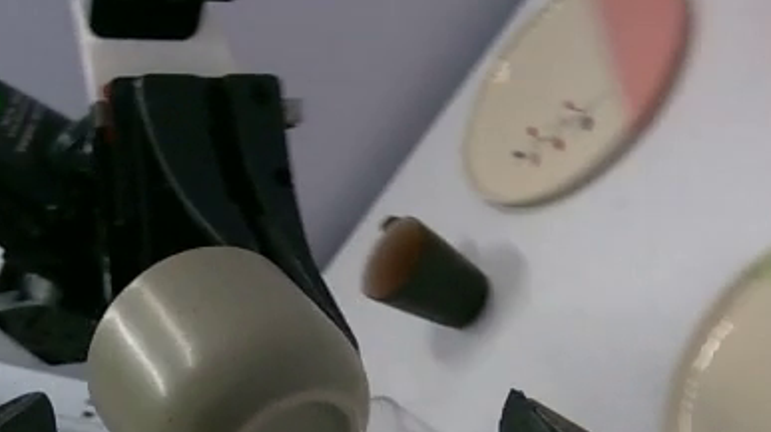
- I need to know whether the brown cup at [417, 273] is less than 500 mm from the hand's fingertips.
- yes
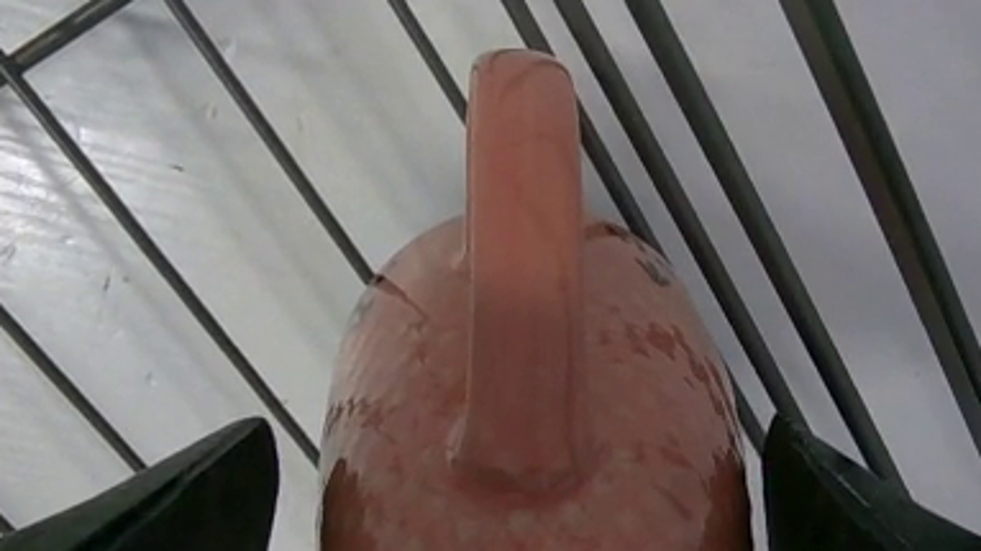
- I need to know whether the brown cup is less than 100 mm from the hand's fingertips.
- yes
